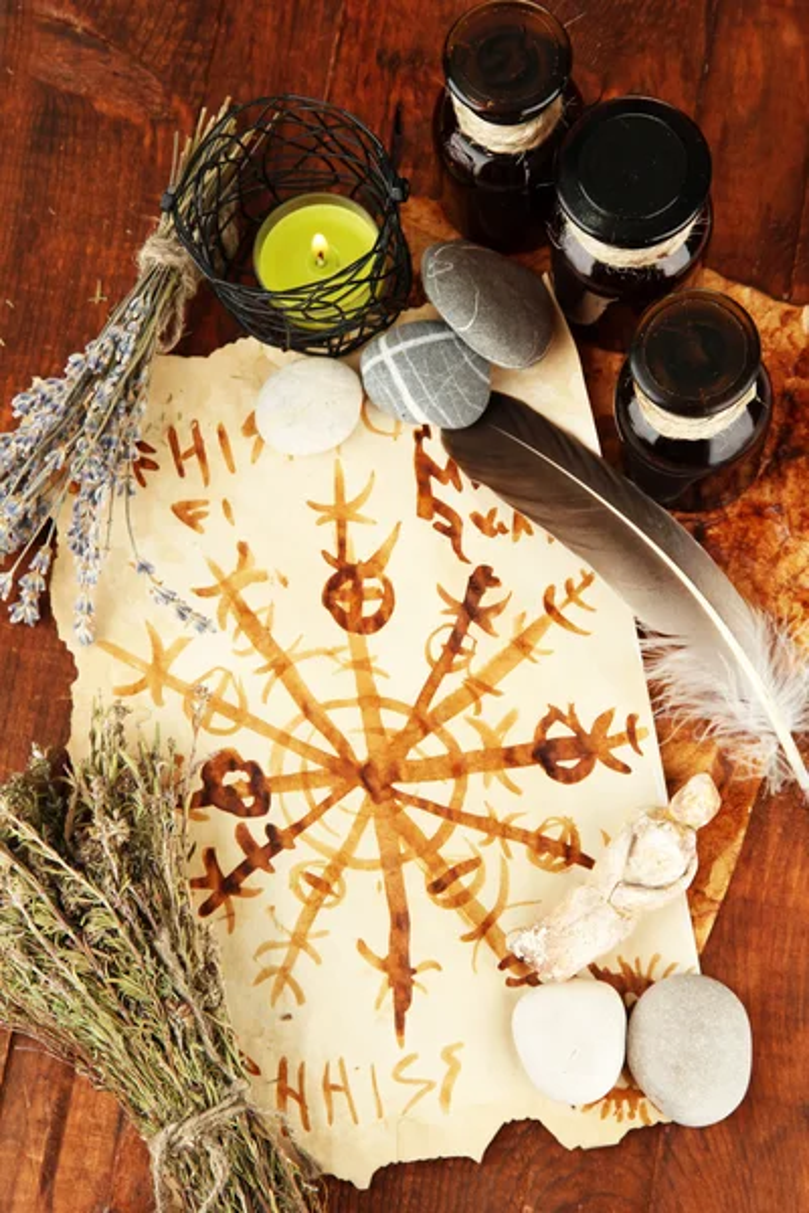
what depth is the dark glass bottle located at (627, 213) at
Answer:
57.2 cm
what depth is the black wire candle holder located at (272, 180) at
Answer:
65.3 cm
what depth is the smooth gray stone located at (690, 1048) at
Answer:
60.8 cm
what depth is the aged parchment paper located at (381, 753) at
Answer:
63.8 cm
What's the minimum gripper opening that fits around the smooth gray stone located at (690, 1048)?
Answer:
3.8 cm
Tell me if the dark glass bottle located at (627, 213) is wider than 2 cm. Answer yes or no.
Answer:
Yes
